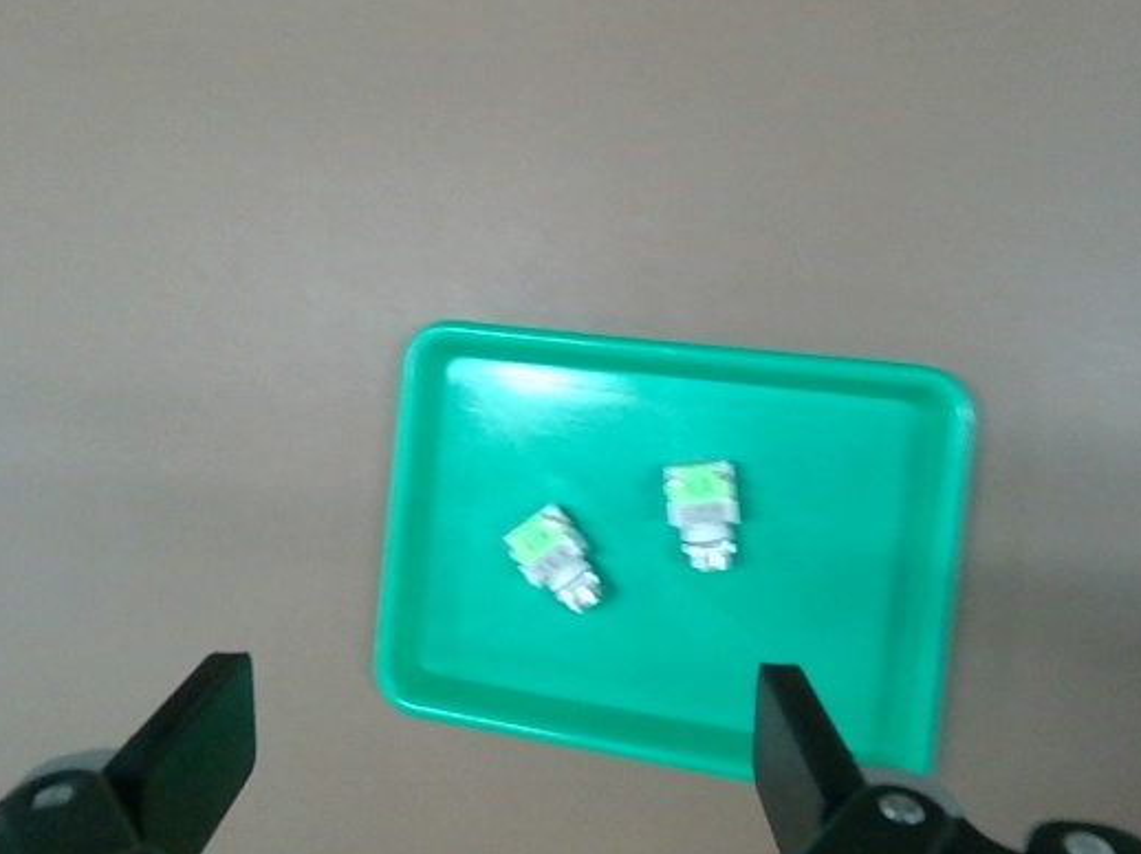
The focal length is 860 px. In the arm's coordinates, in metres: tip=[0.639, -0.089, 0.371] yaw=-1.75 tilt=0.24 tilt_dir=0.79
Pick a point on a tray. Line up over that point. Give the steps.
Tray: at (884, 513)
Going straight down, the gripper lands at: (665, 516)
Gap right in the picture ≈ 0.131 m
Gap up in the picture ≈ 0.002 m
Picture right, in the arm's axes = (cos(yaw), sin(yaw)) = (cos(-1.75), sin(-1.75)) = (-0.178, -0.984)
Picture up, in the arm's axes = (-sin(yaw), cos(yaw)) = (0.984, -0.178)
Move = gap right · picture right + gap up · picture up = 0.131 · (-0.178, -0.984) + 0.002 · (0.984, -0.178) = (-0.021, -0.129) m
Goal = tip + move = (0.639, -0.089) + (-0.021, -0.129) = (0.618, -0.218) m
Length of the move = √((-0.021)² + (-0.129)²) = 0.131 m
Lined up to begin with (within 0.02 m)? 0.131 ≥ 0.02, so no
